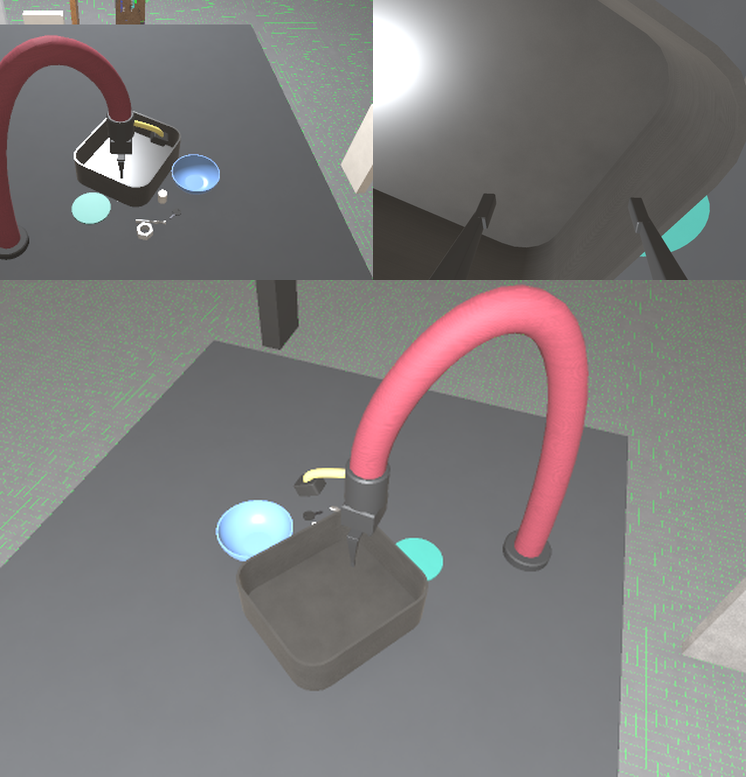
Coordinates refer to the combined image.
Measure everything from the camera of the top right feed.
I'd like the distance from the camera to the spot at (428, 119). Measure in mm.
201 mm

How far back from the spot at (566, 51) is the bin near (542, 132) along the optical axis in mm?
28 mm

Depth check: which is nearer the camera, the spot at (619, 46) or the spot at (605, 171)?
The spot at (619, 46)

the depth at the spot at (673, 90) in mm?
172 mm

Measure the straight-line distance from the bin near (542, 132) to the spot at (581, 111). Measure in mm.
35 mm

